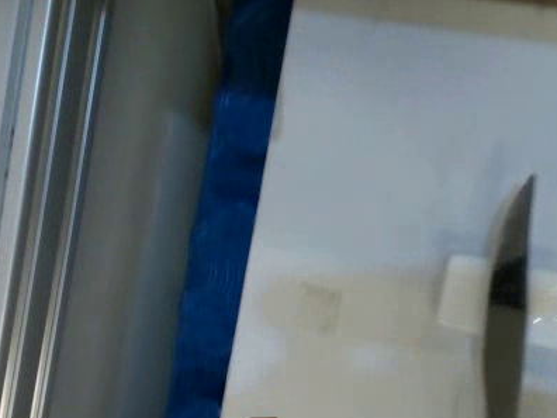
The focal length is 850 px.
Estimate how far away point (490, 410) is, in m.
0.353
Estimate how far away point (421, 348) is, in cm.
37.0
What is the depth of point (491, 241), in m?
0.359
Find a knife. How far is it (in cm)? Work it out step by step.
Position in the image: (507, 306)
Edges: (485, 373), (521, 376)
Span in pixels = sqrt((521 - 485)^2 + (376 - 373)^2) = 36 px
Actual span ≈ 1.5 cm
Distance = focal length * actual span / span in pixels = 850 * 1.5 / 36 = 35.4 cm
